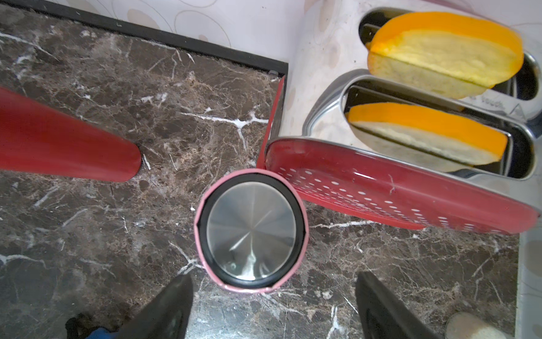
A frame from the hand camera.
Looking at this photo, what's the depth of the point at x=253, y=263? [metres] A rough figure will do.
Estimated at 0.11 metres.

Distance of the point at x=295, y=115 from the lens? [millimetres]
The point at x=295, y=115 sits about 172 millimetres away.

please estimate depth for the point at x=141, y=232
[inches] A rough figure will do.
13 inches.

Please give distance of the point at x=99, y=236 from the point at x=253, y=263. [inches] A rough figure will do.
roughly 13 inches

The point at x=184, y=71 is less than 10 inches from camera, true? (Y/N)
N

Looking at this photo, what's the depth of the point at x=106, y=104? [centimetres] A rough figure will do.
Looks like 35 centimetres.

